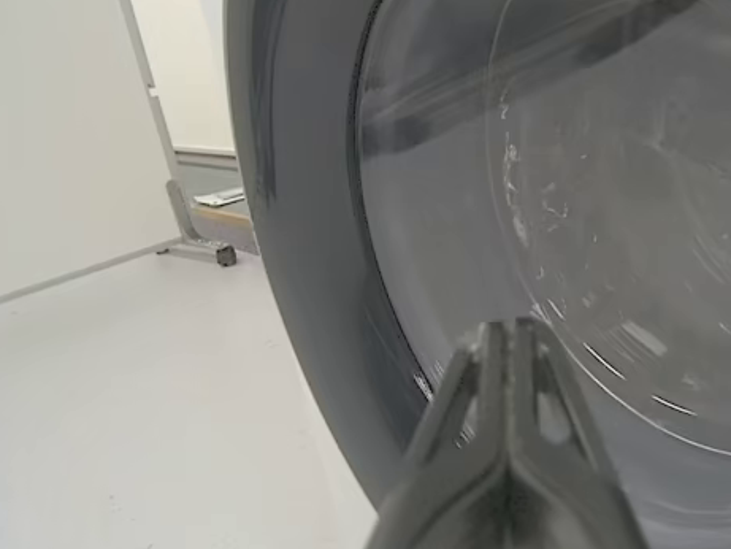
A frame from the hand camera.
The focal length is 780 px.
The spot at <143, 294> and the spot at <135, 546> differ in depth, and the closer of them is the spot at <135, 546>.
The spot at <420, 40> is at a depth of 38.6 centimetres.
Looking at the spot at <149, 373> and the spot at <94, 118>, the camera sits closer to the spot at <149, 373>.
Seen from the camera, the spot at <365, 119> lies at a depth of 43.3 centimetres.
